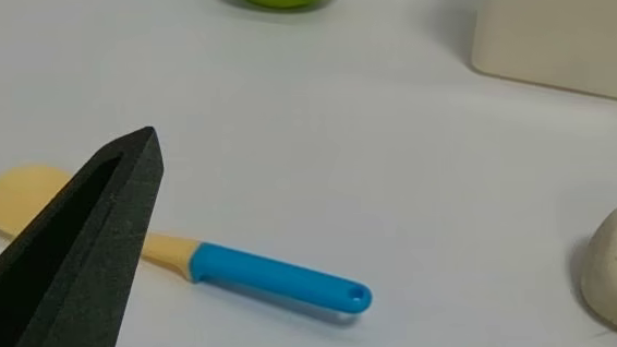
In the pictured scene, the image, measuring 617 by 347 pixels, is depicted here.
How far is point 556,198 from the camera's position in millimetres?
347

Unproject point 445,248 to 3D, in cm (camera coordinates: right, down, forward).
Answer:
(6.3, 3.4, 32.0)

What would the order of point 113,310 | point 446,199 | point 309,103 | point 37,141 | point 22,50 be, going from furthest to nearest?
point 22,50 → point 309,103 → point 37,141 → point 446,199 → point 113,310

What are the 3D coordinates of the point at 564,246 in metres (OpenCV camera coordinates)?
(0.120, 0.034, 0.321)

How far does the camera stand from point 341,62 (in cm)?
43.8

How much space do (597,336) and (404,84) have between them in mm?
193

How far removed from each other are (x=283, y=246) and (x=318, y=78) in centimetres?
13.8

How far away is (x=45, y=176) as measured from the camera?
0.334 metres

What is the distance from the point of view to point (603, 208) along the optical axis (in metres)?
0.340

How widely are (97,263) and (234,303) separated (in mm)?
205

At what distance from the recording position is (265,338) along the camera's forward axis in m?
0.283

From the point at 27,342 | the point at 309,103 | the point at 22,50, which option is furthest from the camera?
the point at 22,50

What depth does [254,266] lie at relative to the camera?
288 millimetres

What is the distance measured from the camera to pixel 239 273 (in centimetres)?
29.0

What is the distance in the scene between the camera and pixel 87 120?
38.8 cm

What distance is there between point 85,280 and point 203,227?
0.791ft

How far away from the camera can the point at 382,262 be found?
0.313 meters

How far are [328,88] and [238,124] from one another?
6.2 cm

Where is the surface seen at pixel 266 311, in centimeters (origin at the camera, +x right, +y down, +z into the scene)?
(-1.7, 5.7, 29.3)

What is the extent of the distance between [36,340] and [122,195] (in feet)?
0.099

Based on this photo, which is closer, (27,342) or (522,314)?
(27,342)

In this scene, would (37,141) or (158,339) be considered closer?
(158,339)

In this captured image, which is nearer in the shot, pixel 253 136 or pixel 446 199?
pixel 446 199
